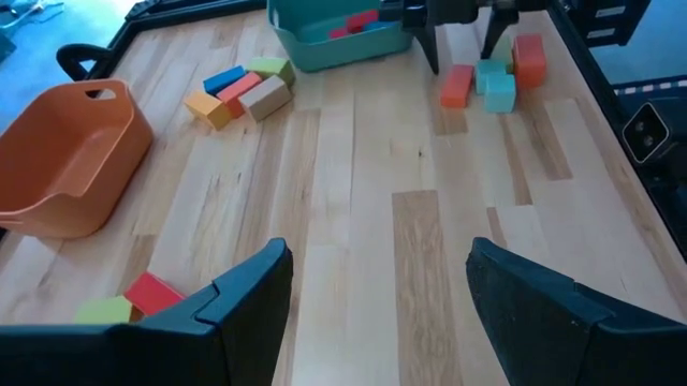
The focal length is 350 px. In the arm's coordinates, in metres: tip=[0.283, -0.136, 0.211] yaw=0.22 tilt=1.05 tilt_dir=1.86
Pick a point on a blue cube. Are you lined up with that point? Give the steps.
Blue cube: pixel (490, 65)
Spot straight below the gripper: below the image
Gap right in the image ≈ 0.144 m
Gap up in the image ≈ 0.327 m
Image right, in the arm's axes = (cos(yaw), sin(yaw)) = (cos(0.22), sin(0.22)) = (0.976, 0.218)
Image up, in the arm's axes = (-sin(yaw), cos(yaw)) = (-0.218, 0.976)
Move = gap right × image right + gap up × image up = 0.144 × (0.976, 0.218) + 0.327 × (-0.218, 0.976) = (0.069, 0.351) m
Target = tip + move = (0.283, -0.136) + (0.069, 0.351) = (0.352, 0.215) m
Distance to move = √(0.069² + 0.351²) = 0.358 m
Lined up (within 0.02 m)? 0.358 ≥ 0.02, so no
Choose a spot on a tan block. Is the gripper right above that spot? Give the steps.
Tan block: pixel (268, 97)
Spot straight below the gripper: below the image
Gap right in the image ≈ -0.135 m
Gap up in the image ≈ 0.341 m
Image right, in the arm's axes = (cos(yaw), sin(yaw)) = (cos(0.22), sin(0.22)) = (0.976, 0.218)
Image up, in the arm's axes = (-sin(yaw), cos(yaw)) = (-0.218, 0.976)
Move = gap right × image right + gap up × image up = -0.135 × (0.976, 0.218) + 0.341 × (-0.218, 0.976) = (-0.206, 0.303) m
Target = tip + move = (0.283, -0.136) + (-0.206, 0.303) = (0.077, 0.167) m
Distance to move = √((-0.206)² + 0.303²) = 0.366 m
Lined up (within 0.02 m)? 0.366 ≥ 0.02, so no
